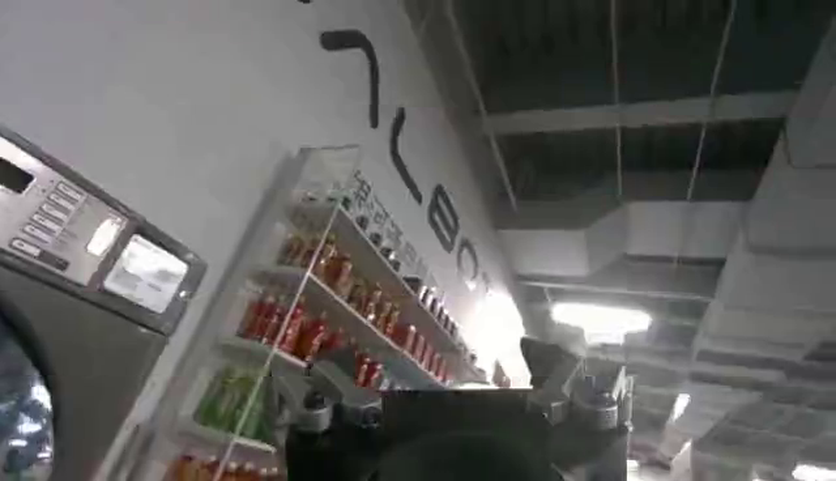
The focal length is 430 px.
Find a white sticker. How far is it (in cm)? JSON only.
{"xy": [146, 275], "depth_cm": 64.3}
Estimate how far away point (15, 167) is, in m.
0.49
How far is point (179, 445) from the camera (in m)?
1.54
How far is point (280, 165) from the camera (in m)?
2.03
